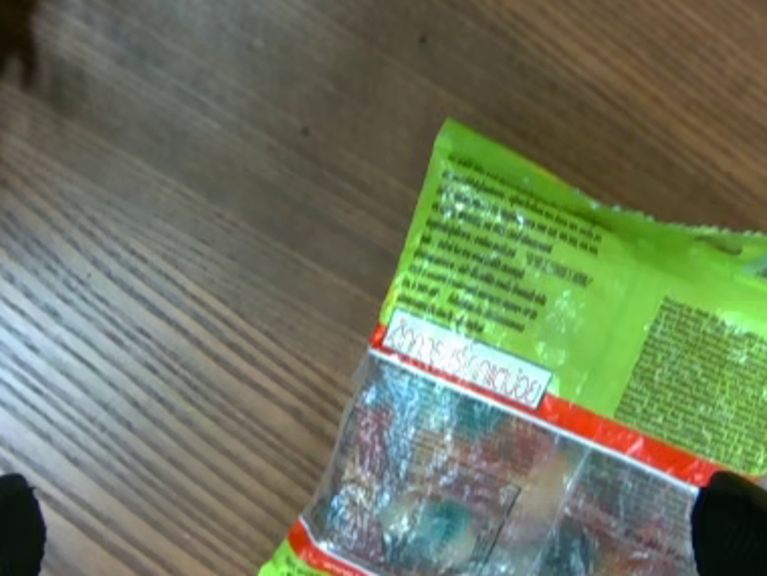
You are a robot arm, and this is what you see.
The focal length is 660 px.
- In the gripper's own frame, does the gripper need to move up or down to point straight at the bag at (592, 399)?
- Down
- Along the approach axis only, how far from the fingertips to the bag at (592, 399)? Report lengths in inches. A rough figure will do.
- 3 in
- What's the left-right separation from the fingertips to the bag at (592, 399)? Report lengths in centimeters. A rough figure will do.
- Right by 6 cm
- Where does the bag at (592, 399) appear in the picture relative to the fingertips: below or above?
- Above
